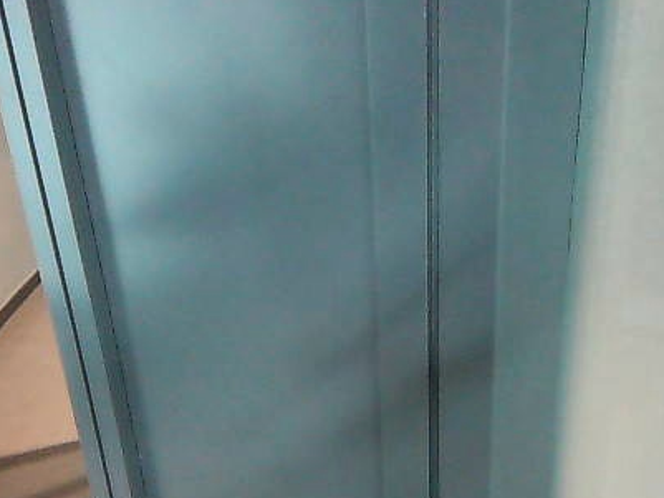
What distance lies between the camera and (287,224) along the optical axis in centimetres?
34.3

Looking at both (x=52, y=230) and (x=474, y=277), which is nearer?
(x=474, y=277)

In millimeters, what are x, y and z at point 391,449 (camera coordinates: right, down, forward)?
(28, 94, 349)

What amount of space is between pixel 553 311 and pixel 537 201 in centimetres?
4.6

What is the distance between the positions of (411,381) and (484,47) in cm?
14.5

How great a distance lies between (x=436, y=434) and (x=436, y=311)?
0.199 ft

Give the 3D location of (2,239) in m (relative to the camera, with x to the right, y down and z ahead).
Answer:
(-1.124, -0.032, 2.596)

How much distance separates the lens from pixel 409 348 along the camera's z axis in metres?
0.32

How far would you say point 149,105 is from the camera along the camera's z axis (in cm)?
37.5

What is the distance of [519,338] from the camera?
11.55 inches

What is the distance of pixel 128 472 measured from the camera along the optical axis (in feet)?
1.65

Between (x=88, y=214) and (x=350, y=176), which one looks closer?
(x=350, y=176)

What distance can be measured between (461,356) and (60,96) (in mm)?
258

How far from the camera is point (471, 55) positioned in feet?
0.86

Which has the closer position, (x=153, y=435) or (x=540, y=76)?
(x=540, y=76)

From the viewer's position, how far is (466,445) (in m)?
0.32

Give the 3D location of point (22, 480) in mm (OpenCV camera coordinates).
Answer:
(-767, 575, 1848)

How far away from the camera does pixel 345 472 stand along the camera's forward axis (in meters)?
0.38

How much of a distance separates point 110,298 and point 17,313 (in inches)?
99.57

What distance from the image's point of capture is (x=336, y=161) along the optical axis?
31.4 centimetres

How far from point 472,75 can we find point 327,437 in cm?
19.8
